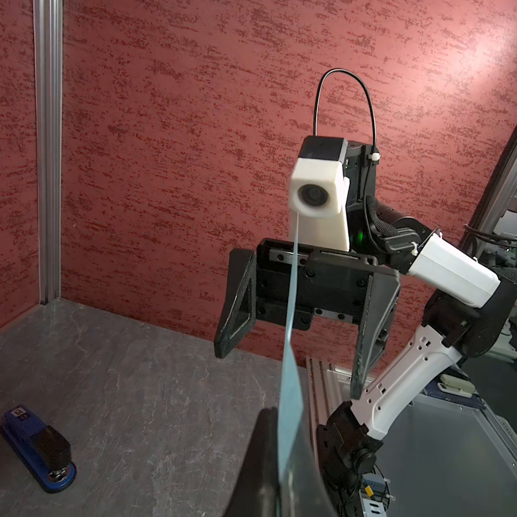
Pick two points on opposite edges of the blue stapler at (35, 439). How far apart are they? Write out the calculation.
Physical span ~ 15.1 cm
Opposite edges: (12, 408), (70, 484)
Span in the image = sqrt((70 - 12)**2 + (484 - 408)**2) = 96 px
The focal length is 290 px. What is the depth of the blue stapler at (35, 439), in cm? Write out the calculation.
Distance = focal length * physical span / span in the image = 290 * 15.1 / 96 = 45.6 cm
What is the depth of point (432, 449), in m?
0.692
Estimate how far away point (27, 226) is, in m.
0.677
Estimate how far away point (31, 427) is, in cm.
45.2
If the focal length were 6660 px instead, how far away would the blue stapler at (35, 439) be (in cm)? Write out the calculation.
Distance = focal length * physical span / span in the image = 6660 * 15.1 / 96 = 1047.6 cm
